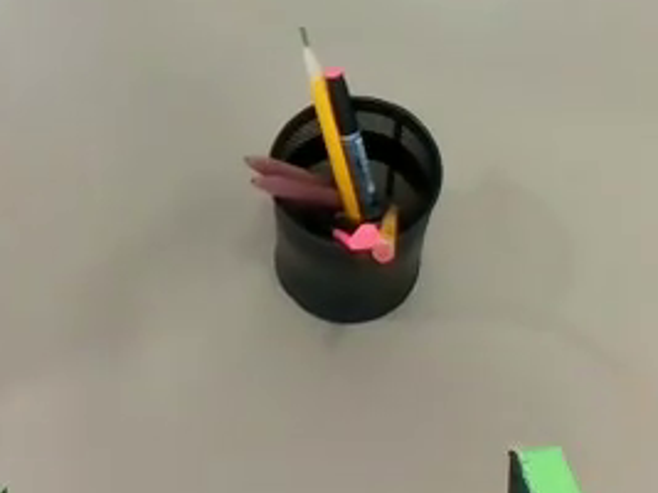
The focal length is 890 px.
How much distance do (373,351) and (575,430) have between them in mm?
119

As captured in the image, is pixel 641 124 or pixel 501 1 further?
pixel 501 1

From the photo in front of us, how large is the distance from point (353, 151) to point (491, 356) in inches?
5.65

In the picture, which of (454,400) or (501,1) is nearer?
(454,400)

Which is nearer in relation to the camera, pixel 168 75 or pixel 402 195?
pixel 402 195

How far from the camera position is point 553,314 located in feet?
1.623

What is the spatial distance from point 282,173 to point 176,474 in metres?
0.168

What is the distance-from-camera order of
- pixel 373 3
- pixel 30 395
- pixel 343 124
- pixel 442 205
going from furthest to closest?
pixel 373 3, pixel 442 205, pixel 30 395, pixel 343 124

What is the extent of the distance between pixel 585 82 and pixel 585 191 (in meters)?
0.081

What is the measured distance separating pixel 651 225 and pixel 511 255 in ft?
0.305

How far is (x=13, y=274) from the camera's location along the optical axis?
1.629ft

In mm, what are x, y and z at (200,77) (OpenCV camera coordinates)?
(-80, -107, 555)

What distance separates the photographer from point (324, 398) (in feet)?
1.549

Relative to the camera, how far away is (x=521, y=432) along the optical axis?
46.6 centimetres

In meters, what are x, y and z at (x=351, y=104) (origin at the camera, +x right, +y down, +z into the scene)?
(0.011, -0.069, 0.430)

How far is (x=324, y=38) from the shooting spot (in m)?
0.570

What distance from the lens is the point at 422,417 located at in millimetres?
468

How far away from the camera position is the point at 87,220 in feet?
1.679

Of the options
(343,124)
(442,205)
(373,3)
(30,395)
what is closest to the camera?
(343,124)

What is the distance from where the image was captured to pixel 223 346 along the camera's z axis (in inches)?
19.00

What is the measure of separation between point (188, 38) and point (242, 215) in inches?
5.34

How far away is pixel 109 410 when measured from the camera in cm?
46.6

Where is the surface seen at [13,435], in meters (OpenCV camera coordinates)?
(-0.170, 0.103, 0.457)
